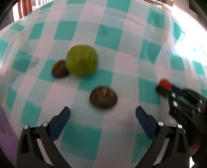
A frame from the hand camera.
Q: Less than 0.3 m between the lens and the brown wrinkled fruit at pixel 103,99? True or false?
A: true
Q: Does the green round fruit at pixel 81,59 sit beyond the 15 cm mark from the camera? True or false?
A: false
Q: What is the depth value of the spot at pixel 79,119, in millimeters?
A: 108 mm
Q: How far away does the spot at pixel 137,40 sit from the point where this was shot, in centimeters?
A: 15.7 cm
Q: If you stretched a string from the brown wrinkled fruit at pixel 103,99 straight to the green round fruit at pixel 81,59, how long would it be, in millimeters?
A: 64 mm
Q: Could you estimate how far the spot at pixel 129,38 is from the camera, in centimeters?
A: 15.6 cm
